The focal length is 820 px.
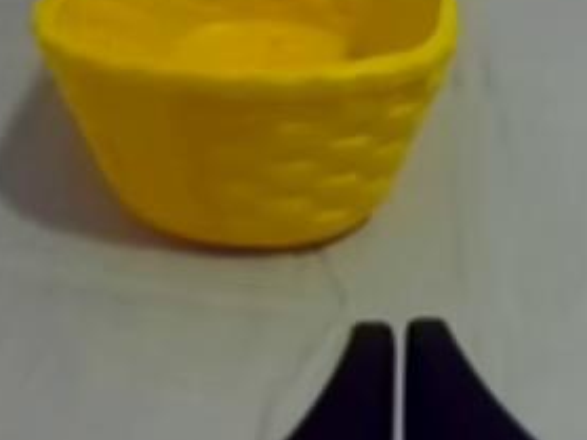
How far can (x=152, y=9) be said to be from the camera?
1.568ft

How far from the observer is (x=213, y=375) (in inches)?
13.70

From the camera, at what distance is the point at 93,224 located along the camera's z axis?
41.0cm

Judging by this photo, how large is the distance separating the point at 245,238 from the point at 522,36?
289 millimetres

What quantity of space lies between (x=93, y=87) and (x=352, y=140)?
0.366ft

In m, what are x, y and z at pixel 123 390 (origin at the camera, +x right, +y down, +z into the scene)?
(-0.074, 0.073, 0.341)

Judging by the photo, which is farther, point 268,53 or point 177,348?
point 268,53

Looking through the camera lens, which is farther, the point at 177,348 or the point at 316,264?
the point at 316,264

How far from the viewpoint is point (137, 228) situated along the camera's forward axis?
0.409 metres

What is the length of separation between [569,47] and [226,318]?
1.097ft

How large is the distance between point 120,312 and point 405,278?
5.37 inches

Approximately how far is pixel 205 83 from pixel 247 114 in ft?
0.074

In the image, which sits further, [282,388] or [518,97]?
[518,97]

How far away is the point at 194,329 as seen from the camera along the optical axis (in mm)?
366

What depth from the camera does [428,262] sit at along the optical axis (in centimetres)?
40.0

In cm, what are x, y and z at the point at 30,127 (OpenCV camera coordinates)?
(-15.7, -5.4, 46.3)

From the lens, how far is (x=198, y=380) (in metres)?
0.345

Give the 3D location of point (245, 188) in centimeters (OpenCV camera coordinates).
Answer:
(-2.1, -1.4, 35.8)

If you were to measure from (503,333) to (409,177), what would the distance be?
0.372 ft

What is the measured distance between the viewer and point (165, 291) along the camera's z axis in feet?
1.249

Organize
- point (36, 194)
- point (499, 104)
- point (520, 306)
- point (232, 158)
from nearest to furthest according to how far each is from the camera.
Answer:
point (232, 158) → point (520, 306) → point (36, 194) → point (499, 104)

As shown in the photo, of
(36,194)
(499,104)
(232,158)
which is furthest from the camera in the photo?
(499,104)

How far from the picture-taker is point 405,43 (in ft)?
1.379
